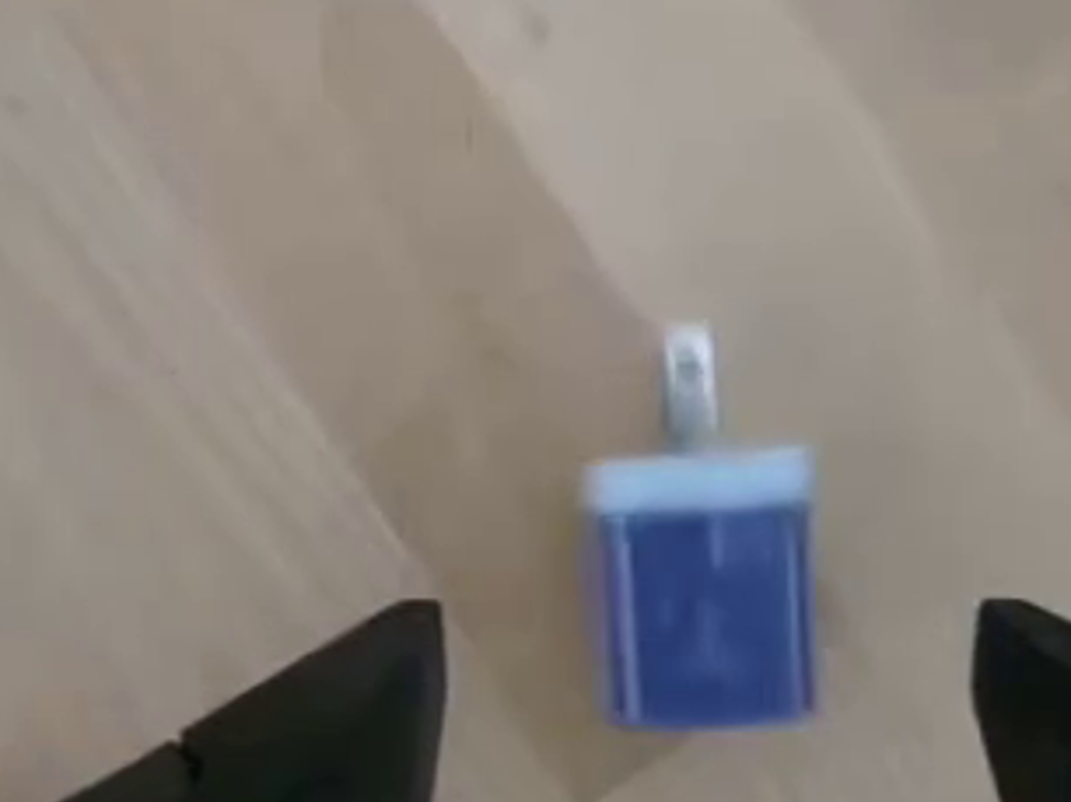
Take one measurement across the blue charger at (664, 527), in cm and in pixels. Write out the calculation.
Actual size ≈ 2.8 cm
Edges: (586, 527), (810, 527)
Size in pixels = 810 − 586 = 224 px
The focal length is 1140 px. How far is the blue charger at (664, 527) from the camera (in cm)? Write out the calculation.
Depth = focal length × actual size ÷ size in pixels = 1140 × 2.8 ÷ 224 = 14.2 cm
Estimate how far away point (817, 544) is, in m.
0.170
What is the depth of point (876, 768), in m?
0.169
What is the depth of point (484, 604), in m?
0.168
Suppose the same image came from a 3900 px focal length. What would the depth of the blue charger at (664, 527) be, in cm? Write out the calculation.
Depth = focal length × actual size ÷ size in pixels = 3900 × 2.8 ÷ 224 = 48.8 cm
